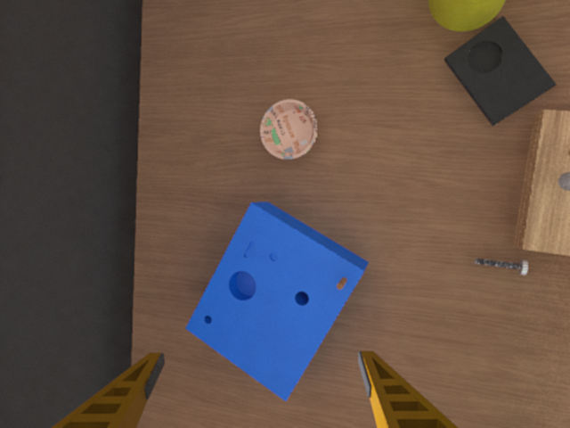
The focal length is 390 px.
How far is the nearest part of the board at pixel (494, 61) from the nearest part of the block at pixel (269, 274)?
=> roughly 17.5 cm
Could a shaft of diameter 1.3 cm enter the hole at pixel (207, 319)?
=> no
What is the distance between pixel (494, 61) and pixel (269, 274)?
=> roughly 29.0 cm
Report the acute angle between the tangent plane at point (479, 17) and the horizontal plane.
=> roughly 90 degrees
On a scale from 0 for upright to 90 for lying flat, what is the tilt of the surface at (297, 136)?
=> roughly 90 degrees
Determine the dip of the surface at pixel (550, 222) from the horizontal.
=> roughly 0 degrees
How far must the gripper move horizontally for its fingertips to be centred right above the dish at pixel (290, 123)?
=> roughly 14.6 cm
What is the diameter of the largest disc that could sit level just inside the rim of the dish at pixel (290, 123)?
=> roughly 5.5 cm
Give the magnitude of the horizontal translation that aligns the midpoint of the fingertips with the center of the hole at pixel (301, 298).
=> roughly 5.3 cm
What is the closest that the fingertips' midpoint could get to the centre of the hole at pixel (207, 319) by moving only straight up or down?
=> roughly 15.3 cm
